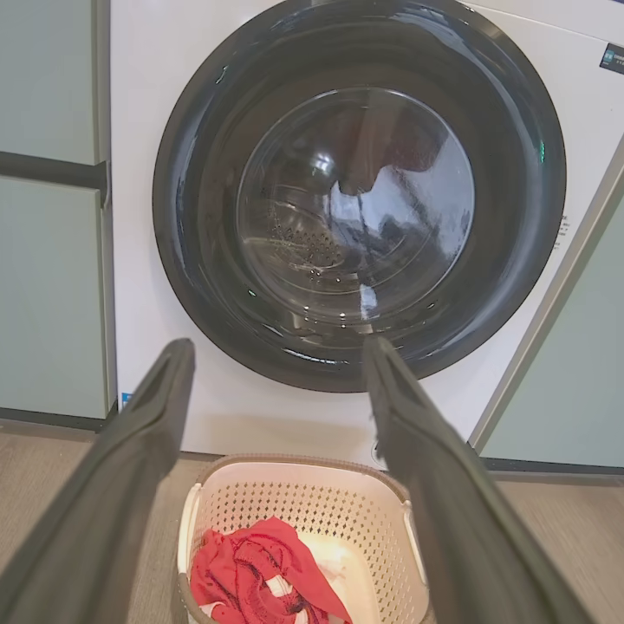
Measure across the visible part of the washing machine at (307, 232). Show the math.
Physical span ~ 59.1 cm
Endpoints: (113, 232), (574, 232)
Span in the image = 574 - 113 = 461 px
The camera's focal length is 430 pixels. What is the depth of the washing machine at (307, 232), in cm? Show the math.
Distance from the camera = focal length * physical span / span in the image = 430 * 59.1 / 461 = 55.1 cm
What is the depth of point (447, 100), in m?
0.47
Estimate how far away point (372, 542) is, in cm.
61.6
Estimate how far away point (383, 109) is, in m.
0.49
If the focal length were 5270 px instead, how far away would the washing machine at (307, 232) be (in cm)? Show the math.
Distance from the camera = focal length * physical span / span in the image = 5270 * 59.1 / 461 = 675.6 cm
